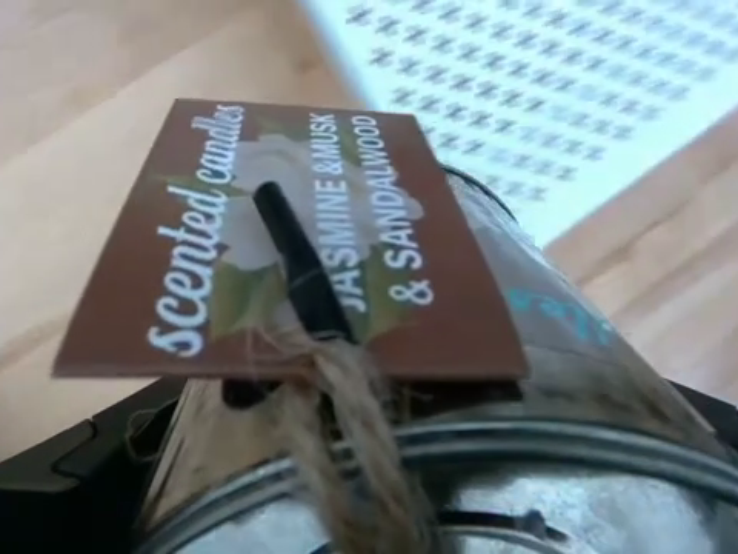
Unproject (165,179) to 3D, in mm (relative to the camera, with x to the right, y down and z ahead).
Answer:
(-35, -17, 84)

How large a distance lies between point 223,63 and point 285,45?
1.54 inches

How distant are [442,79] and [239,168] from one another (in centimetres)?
13.0

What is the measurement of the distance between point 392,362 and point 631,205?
1.328ft

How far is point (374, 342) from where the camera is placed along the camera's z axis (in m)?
0.063

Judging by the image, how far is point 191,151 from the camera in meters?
0.093

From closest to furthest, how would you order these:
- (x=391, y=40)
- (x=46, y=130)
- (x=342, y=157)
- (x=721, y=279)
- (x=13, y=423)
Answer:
(x=342, y=157) < (x=391, y=40) < (x=46, y=130) < (x=13, y=423) < (x=721, y=279)

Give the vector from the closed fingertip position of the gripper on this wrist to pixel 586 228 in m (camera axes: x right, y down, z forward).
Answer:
(0.165, -0.058, 0.287)

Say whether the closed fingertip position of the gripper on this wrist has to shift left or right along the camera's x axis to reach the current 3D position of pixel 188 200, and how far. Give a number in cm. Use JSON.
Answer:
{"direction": "left", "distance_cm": 3.4}

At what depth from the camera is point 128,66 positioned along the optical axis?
0.279 metres

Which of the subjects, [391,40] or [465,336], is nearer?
[465,336]

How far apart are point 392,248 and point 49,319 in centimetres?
29.8

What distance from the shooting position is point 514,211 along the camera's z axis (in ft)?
0.710

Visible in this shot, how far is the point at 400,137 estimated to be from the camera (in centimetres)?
11.2

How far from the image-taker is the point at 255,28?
0.968ft

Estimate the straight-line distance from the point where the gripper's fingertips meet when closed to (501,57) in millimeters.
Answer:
149

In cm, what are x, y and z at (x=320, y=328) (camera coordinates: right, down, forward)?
(-0.6, 0.7, 6.3)

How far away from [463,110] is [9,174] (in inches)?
9.99

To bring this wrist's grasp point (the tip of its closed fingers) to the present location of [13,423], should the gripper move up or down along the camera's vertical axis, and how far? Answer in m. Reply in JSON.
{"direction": "down", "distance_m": 0.073}

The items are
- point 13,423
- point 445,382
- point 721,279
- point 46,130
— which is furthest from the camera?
point 721,279

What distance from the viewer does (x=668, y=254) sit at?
42.5cm

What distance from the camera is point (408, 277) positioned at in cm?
7.4

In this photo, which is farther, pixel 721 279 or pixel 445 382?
pixel 721 279

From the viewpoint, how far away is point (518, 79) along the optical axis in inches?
8.07

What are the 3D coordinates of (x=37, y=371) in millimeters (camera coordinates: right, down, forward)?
(-209, 60, 301)

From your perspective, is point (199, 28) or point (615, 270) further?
point (615, 270)

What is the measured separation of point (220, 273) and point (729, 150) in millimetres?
483
